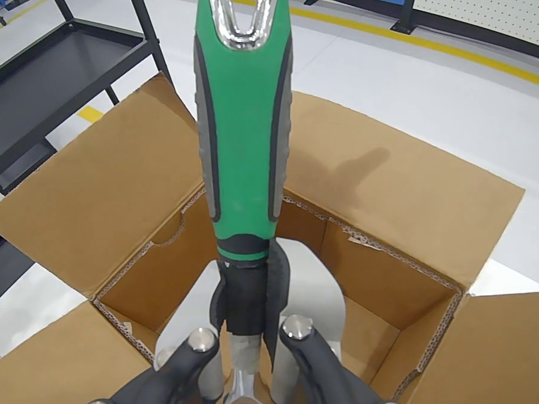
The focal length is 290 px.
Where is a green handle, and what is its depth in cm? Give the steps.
Pixel: (241, 70)
Endpoints: (197, 113), (289, 113)
Span in pixels = 289 - 197 = 92 px
Physical span ≈ 2.7 cm
Distance from the camera = focal length · physical span / span in pixels = 290 · 2.7 / 92 = 8.5 cm
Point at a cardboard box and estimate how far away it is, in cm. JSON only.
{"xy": [508, 394], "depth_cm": 17.7}
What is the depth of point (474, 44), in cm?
173.0
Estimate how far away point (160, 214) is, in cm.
33.8
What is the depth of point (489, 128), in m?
1.425
